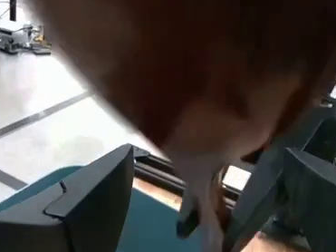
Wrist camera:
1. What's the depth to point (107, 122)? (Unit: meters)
2.5 meters.
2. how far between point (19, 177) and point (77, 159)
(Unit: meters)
0.4 meters.
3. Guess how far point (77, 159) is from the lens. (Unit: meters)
2.0 meters.
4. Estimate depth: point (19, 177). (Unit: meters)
1.7 meters.
